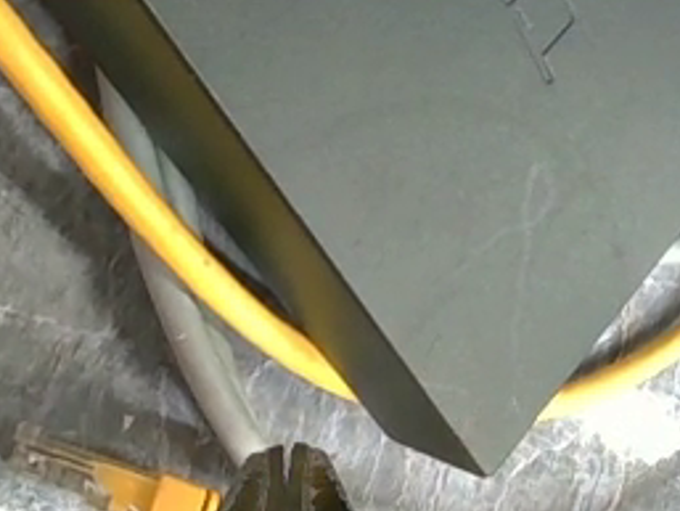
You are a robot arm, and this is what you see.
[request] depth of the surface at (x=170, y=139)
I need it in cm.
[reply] 13.9
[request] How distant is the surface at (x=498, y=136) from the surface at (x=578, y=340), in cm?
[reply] 3.6
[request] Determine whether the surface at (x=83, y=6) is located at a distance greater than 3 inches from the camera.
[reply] yes
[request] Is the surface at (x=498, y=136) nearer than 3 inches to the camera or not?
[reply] no
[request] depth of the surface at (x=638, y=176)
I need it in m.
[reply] 0.166
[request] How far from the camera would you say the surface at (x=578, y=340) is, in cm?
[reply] 16.3
